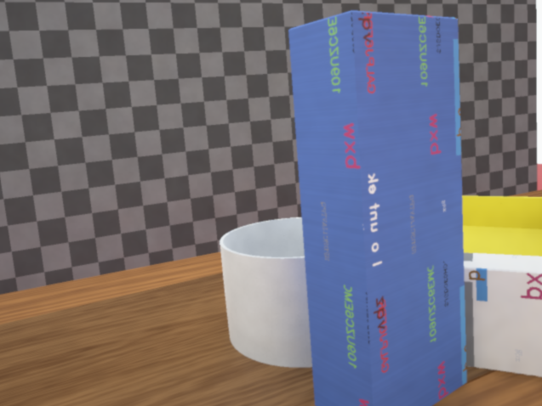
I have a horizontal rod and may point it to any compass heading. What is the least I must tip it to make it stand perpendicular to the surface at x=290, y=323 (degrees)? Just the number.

1

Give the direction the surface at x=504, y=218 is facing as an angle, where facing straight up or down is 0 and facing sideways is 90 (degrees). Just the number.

90

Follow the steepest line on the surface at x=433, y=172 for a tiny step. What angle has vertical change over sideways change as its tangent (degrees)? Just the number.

90

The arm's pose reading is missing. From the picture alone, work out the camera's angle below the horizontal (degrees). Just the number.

11

